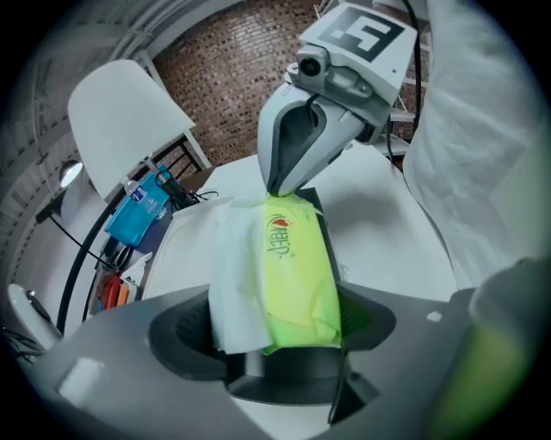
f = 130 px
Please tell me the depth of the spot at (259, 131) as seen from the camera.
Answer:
11.5 cm
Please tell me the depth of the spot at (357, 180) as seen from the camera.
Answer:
24.9 cm
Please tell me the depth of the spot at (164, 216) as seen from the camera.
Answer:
45.3 cm
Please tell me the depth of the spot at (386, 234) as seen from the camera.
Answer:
16.3 cm
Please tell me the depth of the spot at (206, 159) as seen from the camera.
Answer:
197.7 cm
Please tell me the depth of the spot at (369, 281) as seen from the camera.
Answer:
13.5 cm
